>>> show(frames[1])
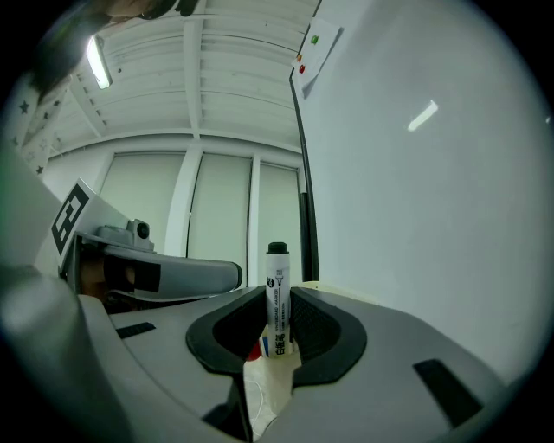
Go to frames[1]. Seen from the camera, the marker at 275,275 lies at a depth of 0.094 m.
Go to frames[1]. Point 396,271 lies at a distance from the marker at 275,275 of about 0.107 m.
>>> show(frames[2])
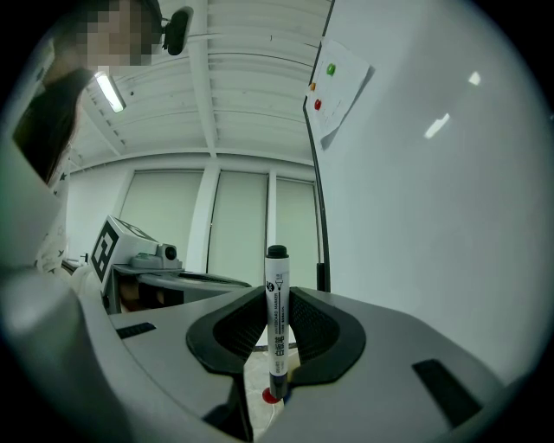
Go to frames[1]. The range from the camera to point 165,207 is 1.383 m.
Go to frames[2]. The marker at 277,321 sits 0.085 m from the camera.
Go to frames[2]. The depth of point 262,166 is 1.831 m.
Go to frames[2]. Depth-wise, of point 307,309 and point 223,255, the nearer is point 307,309.
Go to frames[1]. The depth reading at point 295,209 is 1.975 m.
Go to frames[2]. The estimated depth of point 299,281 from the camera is 1.705 m.
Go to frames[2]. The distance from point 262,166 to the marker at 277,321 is 1.968 m.
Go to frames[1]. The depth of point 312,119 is 0.237 m.
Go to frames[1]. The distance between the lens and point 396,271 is 0.088 m.
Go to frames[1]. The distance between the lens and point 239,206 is 1.702 m.
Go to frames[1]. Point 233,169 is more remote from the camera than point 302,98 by 1.487 m.
